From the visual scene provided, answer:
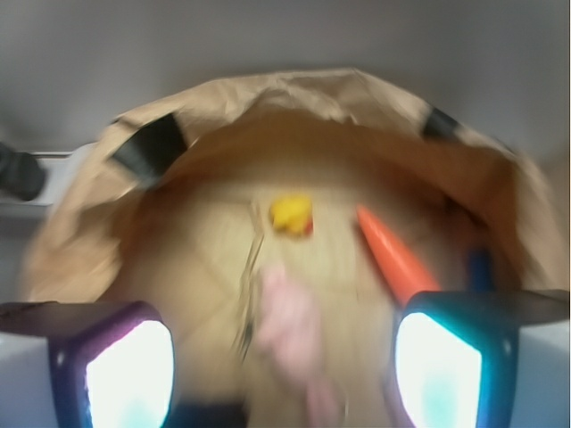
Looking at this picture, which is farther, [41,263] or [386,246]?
[386,246]

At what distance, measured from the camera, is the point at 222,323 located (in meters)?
0.198

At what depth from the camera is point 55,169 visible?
0.271 metres

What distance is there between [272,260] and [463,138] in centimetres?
13.8

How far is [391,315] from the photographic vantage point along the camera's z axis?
0.199 meters

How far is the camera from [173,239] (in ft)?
0.710

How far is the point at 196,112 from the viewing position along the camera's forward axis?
0.151 meters

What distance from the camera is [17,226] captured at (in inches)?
10.10

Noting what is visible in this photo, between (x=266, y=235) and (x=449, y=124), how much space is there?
0.134 m

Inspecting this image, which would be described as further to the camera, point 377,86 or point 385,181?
point 385,181

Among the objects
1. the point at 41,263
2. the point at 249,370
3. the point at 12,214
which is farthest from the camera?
the point at 12,214

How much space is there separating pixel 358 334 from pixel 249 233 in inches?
4.06

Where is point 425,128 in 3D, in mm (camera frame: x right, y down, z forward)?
(83, -48, 155)

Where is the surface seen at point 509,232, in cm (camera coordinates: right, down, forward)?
(11.6, 0.7, 13.5)

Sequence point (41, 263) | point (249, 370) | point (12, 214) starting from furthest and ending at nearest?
point (12, 214)
point (249, 370)
point (41, 263)

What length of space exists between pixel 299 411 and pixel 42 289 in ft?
0.528

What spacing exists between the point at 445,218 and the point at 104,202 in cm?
22.6

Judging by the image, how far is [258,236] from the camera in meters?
0.218

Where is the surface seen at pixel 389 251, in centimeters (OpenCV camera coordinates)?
(7.8, 2.2, 19.3)

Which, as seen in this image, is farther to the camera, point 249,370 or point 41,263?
point 249,370

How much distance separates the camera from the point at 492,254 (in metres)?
0.181

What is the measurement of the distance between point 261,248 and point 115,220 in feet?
0.339

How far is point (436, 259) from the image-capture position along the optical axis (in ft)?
0.686
